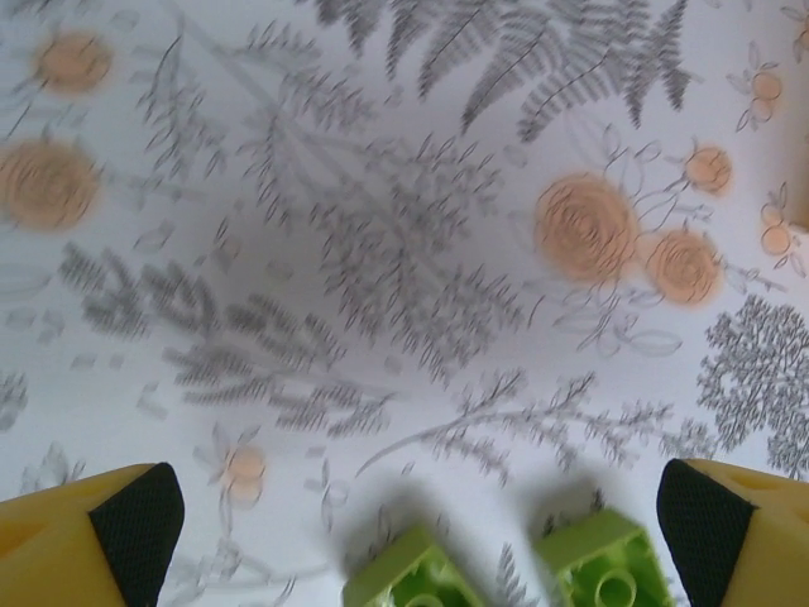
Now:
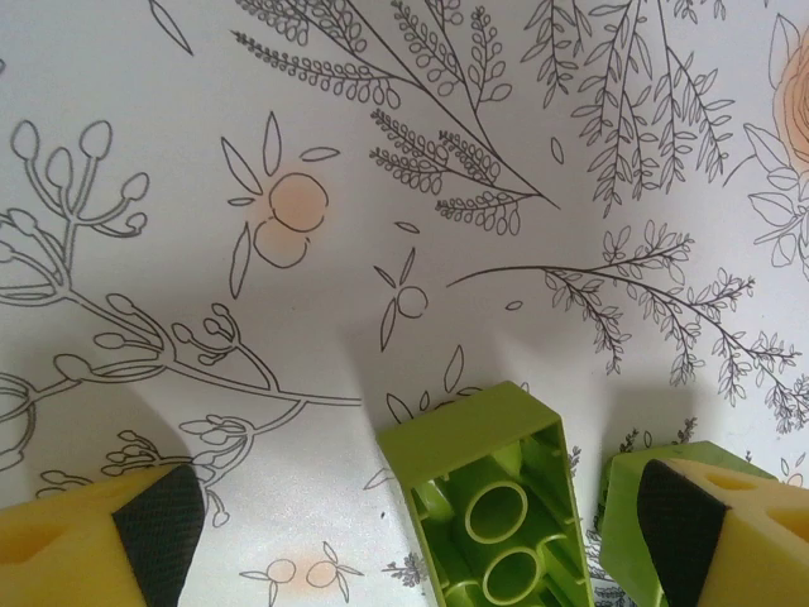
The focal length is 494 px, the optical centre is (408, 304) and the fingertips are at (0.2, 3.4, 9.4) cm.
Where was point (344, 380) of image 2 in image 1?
[313, 557]
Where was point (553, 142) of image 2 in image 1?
[387, 362]
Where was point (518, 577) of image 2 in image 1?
out of view
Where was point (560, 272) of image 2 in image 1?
[431, 434]
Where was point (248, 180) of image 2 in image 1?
[214, 467]
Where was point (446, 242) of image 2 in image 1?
[344, 448]
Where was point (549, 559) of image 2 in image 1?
out of view
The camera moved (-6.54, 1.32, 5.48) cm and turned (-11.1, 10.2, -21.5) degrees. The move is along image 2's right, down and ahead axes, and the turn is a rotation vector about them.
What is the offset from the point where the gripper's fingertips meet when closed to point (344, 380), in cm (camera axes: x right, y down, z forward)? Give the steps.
Match in image 1: (313, 557)
Lens distortion: small
With the camera's turn undone = (313, 557) rotated by (11.1, -10.2, 21.5) degrees = (159, 393)
Disparity in x = 159 - 344 = -185 px
Pixels from centre = 159 - 408 = -249 px
Depth = (focal length * move right - pixels from centre * move ahead) / disparity = (494 * (-6.54) - (-249) * 5.48) / (-185) = (-3230.76 - (-1364.52)) / (-185) = -1866.24 / (-185) = 10.1 cm
Right of the camera = (x - centre x) * depth / focal length = (344 - 408) * 10.1 / 494 = -1.3 cm
Down from the camera = (y - centre y) * depth / focal length = (380 - 304) * 10.1 / 494 = 1.6 cm
From the fingertips = (right, down, depth) - fingertips = (-1.3, 1.6, 10.1) - (0.2, 3.4, 9.4) = (-1.5, -1.8, 0.7) cm
Between the fingers? maybe
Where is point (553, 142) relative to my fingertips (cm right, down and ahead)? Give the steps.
Match in image 1: (387, 362)
Lens distortion: small
With the camera's turn undone = (387, 362) rotated by (11.1, -10.2, 21.5) degrees = (297, 239)
Disparity in x = 297 - 553 = -256 px
Pixels from centre = 297 - 408 = -111 px
Depth = (focal length * move right - pixels from centre * move ahead) / disparity = (494 * (-6.54) - (-111) * 5.48) / (-256) = (-3230.76 - (-608.28)) / (-256) = -2622.48 / (-256) = 10.2 cm
Right of the camera = (x - centre x) * depth / focal length = (553 - 408) * 10.2 / 494 = 3.0 cm
Down from the camera = (y - centre y) * depth / focal length = (142 - 304) * 10.2 / 494 = -3.3 cm
From the fingertips = (right, down, depth) - fingertips = (3.0, -3.3, 10.2) - (0.2, 3.4, 9.4) = (2.8, -6.7, 0.8) cm
Between the fingers? no
